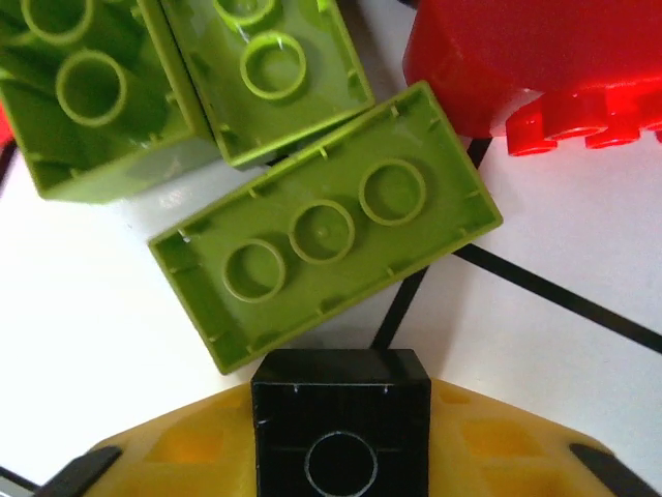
Pixel 387,173 sits 8 centimeters from the camera.
The range from the camera to pixel 460,235 is 8 centimeters.
In this image, the depth of pixel 340,180 is roughly 8 centimeters.
